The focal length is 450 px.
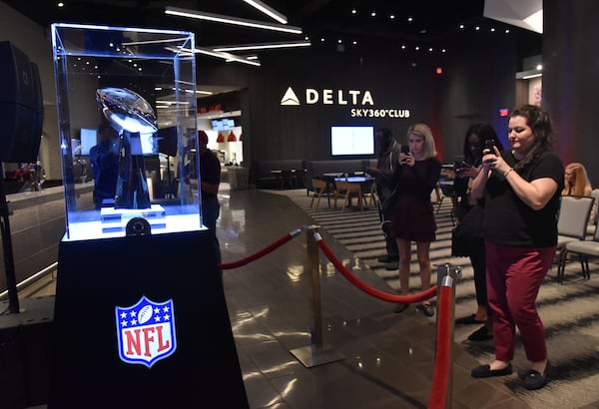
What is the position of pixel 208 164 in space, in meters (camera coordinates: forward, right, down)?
(3.97, -0.81, -0.36)

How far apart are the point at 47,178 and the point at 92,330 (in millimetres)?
9821

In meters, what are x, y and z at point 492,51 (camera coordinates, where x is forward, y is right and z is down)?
(15.37, 6.63, -5.26)

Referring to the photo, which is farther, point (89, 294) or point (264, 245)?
point (264, 245)

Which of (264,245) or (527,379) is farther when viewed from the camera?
(264,245)

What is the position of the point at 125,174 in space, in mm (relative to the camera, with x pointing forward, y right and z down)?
(1961, -763, -133)

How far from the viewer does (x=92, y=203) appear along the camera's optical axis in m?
2.05

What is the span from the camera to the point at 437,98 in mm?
18062

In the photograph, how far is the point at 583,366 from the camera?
269 centimetres

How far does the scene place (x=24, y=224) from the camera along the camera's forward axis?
460 centimetres

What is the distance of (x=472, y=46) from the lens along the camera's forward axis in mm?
16031

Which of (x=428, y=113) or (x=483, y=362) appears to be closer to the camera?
(x=483, y=362)

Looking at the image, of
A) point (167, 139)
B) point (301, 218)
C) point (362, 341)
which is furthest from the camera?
point (301, 218)

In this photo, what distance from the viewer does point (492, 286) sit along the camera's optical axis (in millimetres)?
2547

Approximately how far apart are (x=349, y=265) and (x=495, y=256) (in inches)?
112

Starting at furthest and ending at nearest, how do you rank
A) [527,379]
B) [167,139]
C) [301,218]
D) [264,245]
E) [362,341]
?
[301,218], [264,245], [362,341], [527,379], [167,139]

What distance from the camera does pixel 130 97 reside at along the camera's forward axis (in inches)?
74.8

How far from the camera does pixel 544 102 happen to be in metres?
6.77

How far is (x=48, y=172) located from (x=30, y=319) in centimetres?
931

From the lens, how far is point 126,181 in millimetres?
1962

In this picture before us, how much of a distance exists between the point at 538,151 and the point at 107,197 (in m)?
2.18

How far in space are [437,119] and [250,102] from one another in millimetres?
7692

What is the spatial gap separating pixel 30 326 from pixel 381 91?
16.8 meters
